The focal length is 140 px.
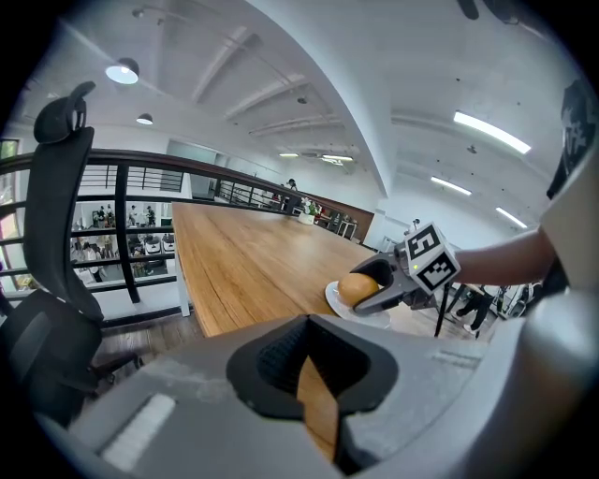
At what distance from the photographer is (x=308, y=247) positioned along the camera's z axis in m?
0.556

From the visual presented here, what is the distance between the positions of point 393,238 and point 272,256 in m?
5.458

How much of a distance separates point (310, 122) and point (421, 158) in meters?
3.514

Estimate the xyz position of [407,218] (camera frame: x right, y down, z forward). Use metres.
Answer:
(3.756, -0.798, 4.282)

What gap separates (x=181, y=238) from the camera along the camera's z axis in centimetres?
29.6

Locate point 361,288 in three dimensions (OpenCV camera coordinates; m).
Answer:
(0.110, 0.087, 0.239)

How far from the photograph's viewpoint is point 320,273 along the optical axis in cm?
37.7

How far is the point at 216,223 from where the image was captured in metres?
0.478

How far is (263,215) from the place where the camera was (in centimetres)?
87.7

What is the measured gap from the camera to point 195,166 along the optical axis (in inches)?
24.84

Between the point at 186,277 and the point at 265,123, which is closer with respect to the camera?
the point at 186,277

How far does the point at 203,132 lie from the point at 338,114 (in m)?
5.934

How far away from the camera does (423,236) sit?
0.607 feet

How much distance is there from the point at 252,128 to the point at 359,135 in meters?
5.782

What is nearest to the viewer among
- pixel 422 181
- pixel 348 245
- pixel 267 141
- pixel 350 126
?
pixel 348 245

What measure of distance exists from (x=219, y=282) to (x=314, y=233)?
68.9cm

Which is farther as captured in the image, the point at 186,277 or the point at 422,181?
the point at 422,181

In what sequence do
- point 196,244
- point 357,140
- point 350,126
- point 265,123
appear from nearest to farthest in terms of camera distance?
1. point 196,244
2. point 350,126
3. point 357,140
4. point 265,123

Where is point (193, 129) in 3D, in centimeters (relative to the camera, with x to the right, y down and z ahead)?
(-422.8, -436.6, 383.1)

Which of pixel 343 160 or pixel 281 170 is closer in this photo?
pixel 343 160

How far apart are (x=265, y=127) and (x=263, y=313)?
21.847 ft

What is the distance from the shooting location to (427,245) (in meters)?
0.169

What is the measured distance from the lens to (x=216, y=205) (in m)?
0.764
